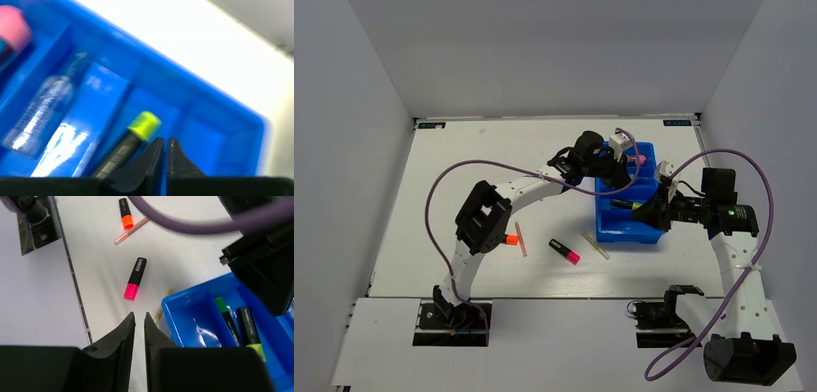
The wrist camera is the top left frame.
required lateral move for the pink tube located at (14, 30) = Left.
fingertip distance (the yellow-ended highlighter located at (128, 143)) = 12.7 cm.
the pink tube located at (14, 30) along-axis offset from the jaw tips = 13.3 cm.
